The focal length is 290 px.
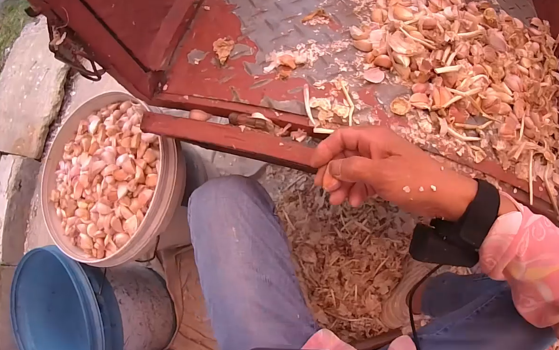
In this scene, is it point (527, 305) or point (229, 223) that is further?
point (229, 223)

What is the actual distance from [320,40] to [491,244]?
31.7cm

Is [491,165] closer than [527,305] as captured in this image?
No

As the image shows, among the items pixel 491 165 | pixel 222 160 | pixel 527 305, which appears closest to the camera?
pixel 527 305

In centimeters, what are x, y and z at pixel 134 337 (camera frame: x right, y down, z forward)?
(-31.1, 32.9, 49.1)

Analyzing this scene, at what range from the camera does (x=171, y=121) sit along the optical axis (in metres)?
0.340

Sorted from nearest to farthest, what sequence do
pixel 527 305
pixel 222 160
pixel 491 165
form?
pixel 527 305 < pixel 491 165 < pixel 222 160

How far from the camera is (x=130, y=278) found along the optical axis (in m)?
0.580

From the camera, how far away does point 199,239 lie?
357mm

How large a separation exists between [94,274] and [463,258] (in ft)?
1.897

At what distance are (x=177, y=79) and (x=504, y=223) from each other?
39.3 cm

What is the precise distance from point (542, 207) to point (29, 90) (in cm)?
157.6

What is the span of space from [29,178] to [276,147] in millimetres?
1069

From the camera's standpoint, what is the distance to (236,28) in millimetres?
379

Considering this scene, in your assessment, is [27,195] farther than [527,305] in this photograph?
Yes

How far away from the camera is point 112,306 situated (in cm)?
44.4

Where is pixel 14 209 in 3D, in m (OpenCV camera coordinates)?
(-1.014, 0.081, 0.765)

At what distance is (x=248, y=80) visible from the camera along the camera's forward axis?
35.0cm

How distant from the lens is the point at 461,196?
0.633 feet

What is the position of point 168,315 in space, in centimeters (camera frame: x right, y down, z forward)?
(-29.2, 35.4, 65.1)

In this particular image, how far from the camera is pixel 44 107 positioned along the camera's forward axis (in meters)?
0.877

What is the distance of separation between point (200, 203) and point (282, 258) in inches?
5.18

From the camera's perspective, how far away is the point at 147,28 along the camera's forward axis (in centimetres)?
30.1
